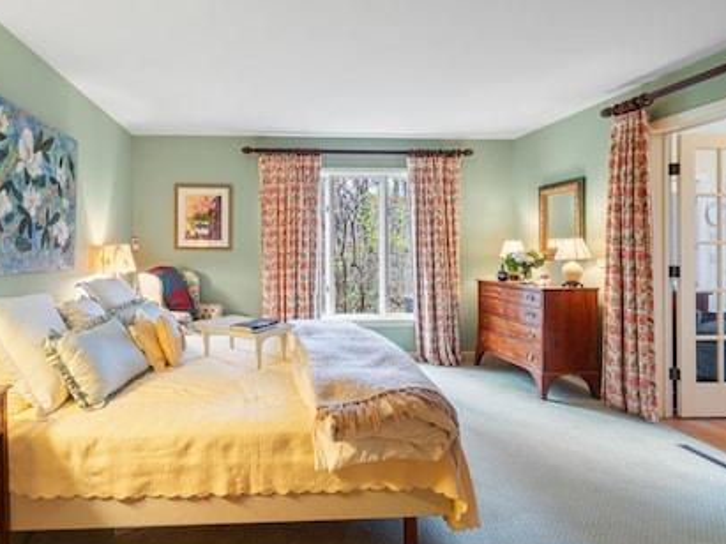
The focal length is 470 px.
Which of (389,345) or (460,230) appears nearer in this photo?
(389,345)

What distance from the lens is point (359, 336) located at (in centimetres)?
306

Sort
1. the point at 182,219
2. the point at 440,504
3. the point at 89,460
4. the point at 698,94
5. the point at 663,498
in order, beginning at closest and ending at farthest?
the point at 89,460, the point at 440,504, the point at 663,498, the point at 698,94, the point at 182,219

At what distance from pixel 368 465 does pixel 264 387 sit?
64 cm

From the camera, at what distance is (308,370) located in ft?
7.52

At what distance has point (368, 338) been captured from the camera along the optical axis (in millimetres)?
3035

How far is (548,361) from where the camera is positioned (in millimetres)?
4275

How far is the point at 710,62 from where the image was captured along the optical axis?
334 cm

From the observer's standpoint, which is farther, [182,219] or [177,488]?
[182,219]

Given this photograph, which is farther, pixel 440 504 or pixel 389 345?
pixel 389 345

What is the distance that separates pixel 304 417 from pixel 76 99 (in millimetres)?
2895

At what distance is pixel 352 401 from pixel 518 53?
242 cm

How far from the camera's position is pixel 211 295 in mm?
4958

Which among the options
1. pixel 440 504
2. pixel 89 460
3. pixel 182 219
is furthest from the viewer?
pixel 182 219

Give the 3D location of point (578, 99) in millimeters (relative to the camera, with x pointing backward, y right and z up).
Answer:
(-4219, 1759, 1468)

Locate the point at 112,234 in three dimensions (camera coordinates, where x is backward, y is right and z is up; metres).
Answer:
(-4.02, -2.33, 0.35)

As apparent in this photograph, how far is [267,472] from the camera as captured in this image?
1.95 metres

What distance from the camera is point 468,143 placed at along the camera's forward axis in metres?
5.53

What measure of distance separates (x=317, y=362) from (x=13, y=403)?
139 centimetres

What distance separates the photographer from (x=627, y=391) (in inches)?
158

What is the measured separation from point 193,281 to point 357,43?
304 centimetres

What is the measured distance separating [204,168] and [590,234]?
3757 millimetres

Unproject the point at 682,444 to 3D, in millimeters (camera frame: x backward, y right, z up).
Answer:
(-3532, 1997, -1083)
